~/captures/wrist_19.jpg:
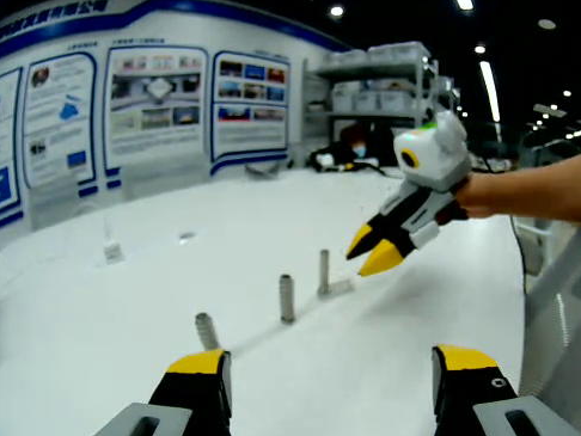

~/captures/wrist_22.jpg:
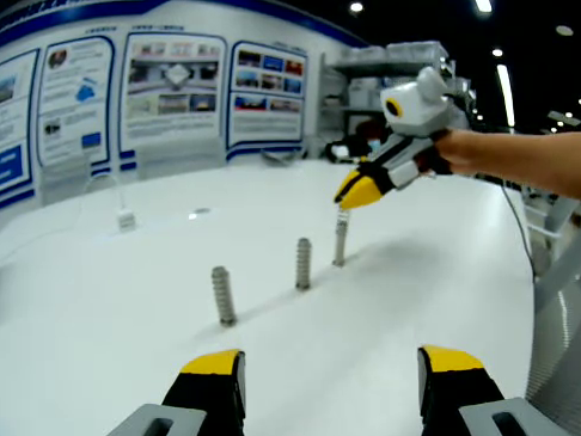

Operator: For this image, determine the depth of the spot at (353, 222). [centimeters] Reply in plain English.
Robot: Approximately 47 cm.
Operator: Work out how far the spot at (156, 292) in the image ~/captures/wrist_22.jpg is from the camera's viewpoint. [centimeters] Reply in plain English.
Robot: 26 cm.
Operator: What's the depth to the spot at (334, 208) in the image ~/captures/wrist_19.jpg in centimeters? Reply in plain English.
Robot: I'd say 68 cm.
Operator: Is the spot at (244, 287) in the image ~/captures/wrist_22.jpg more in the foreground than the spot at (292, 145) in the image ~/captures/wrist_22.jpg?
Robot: Yes
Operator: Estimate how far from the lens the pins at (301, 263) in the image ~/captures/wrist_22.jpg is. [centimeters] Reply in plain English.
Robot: It's roughly 26 cm from the lens.
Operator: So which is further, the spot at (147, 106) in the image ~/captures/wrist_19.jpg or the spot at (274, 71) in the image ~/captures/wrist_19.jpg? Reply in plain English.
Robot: The spot at (274, 71) in the image ~/captures/wrist_19.jpg is the more distant one.
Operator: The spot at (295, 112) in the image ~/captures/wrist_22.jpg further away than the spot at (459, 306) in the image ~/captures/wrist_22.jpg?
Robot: Yes
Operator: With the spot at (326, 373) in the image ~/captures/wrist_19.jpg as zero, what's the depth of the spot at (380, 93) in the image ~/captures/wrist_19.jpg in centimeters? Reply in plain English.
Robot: Roughly 216 cm.
